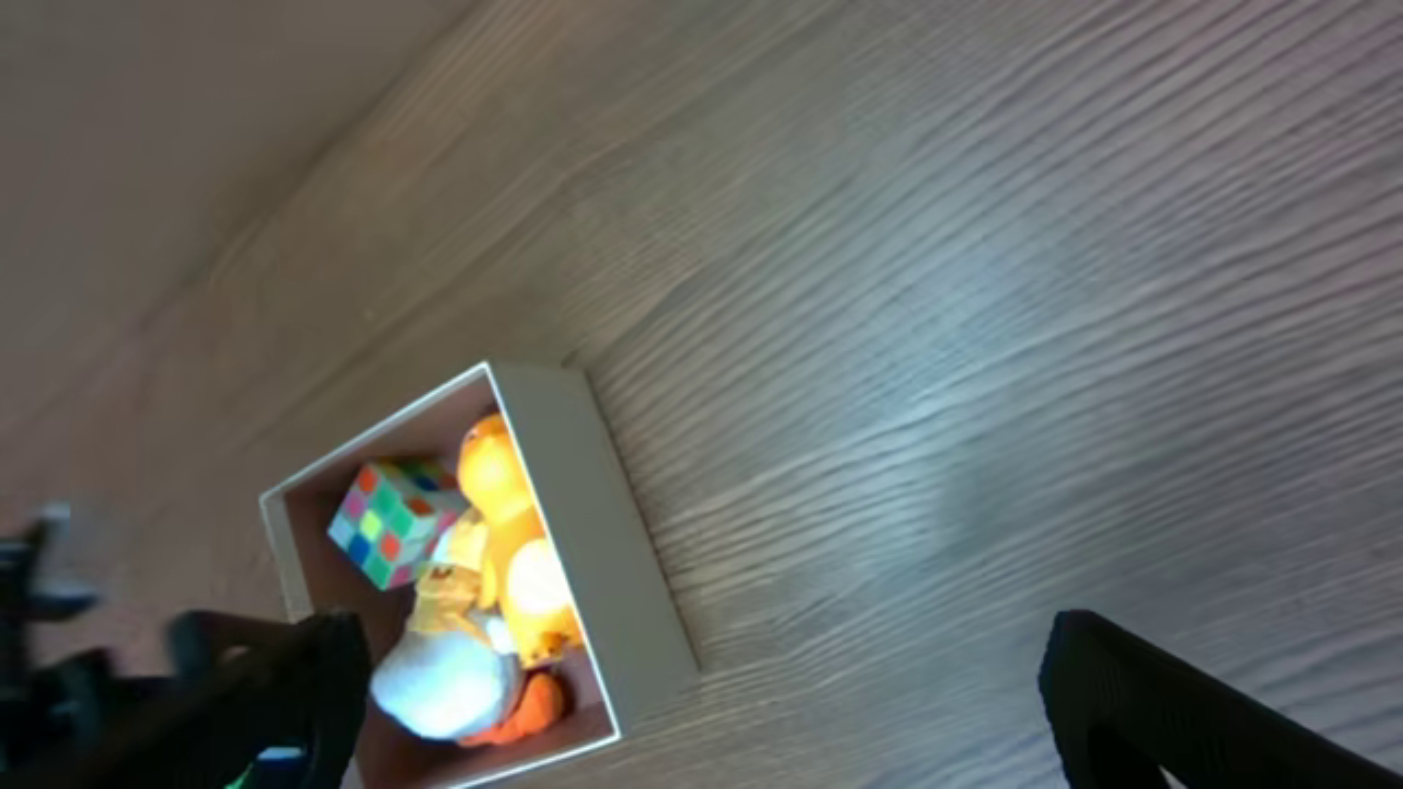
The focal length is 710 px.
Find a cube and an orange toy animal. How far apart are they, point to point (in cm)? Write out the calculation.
Cube: pixel (402, 505), depth ≈ 42.4 cm
Orange toy animal: pixel (505, 544), depth ≈ 38.8 cm
Offset in the image plane ≈ 7.3 cm
Depth offset = 42.4 − 38.8 = 3.6 cm
Straight-line distance = √(offset in the image plane² + depth offset²) = √(7.3² + 3.6²) = 8.1 cm
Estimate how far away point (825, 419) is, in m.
0.38
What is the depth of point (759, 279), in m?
0.40
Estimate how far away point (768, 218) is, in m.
0.40
